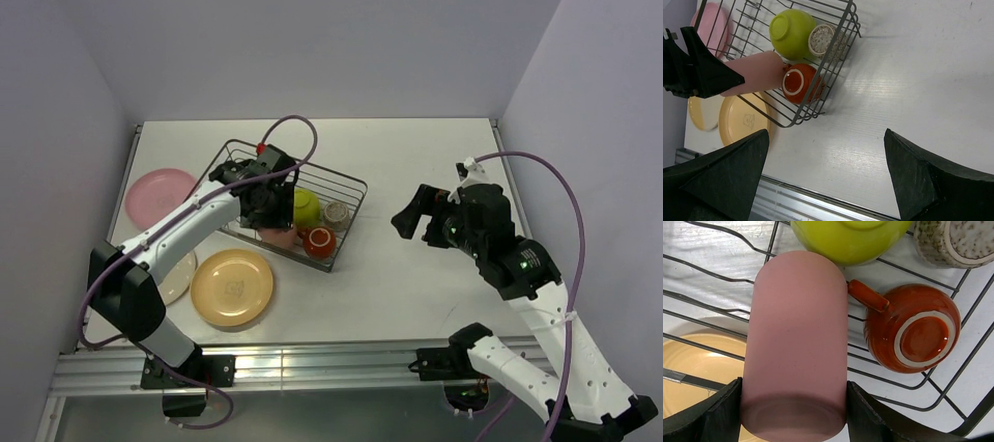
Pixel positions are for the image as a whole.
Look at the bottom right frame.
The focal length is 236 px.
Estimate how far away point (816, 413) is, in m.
0.122
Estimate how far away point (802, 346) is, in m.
0.123
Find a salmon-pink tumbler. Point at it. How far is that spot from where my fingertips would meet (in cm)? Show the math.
Where the fingertips would meet: pixel (795, 385), depth ≈ 14.9 cm
Salmon-pink tumbler: pixel (797, 343), depth ≈ 12.4 cm
Forward = object depth − fingertip depth = 12.4 − 14.9 = -2.5 cm
Right of the fingertips ≈ 0.2 cm
Down from the fingertips ≈ -2.5 cm
Total distance = √(forward² + right² + down²) = √((-2.5)² + 0.2² + (-2.5)²) = 3.5 cm
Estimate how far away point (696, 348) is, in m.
0.272
